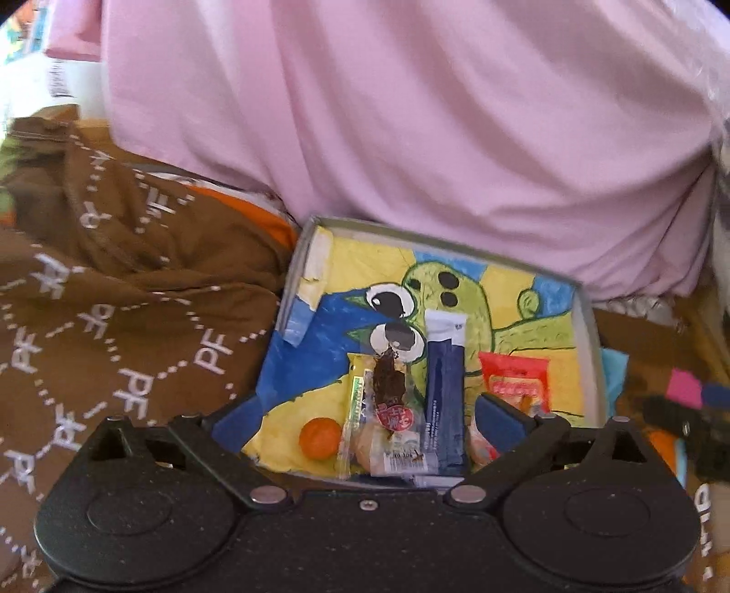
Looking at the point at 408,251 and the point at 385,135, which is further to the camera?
the point at 408,251

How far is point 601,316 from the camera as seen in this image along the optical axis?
14.96 inches

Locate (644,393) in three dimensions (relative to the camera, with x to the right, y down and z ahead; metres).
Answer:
(0.316, 0.090, 0.288)

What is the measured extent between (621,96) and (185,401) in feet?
1.77

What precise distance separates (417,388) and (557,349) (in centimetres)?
19.3

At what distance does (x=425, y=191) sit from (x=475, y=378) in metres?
0.20

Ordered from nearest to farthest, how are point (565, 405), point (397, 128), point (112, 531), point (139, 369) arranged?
point (112, 531) → point (139, 369) → point (397, 128) → point (565, 405)

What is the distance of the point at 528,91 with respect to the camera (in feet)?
0.86

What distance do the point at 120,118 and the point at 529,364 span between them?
477 millimetres

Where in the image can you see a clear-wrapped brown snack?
(390, 388)

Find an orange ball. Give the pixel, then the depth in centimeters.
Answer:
(320, 438), 25.5 centimeters

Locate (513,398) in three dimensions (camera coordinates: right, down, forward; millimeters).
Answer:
(129, 75, 279)

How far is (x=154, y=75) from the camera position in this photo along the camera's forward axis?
0.22 metres

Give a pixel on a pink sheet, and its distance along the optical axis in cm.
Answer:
(411, 114), 28.2 cm

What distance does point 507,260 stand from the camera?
1.236ft

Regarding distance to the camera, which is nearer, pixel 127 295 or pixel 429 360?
pixel 127 295

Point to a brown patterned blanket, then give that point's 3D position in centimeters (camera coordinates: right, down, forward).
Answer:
[114, 319], at (-19.6, 0.4, 21.1)

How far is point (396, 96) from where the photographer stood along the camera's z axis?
26.9 centimetres

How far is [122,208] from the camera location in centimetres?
20.3

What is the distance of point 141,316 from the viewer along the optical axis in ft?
0.72

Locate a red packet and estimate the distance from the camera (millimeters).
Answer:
[516, 381], 288 millimeters

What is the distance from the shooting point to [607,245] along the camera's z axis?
368 mm

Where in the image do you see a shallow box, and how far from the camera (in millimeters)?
(292, 278), 313 millimeters
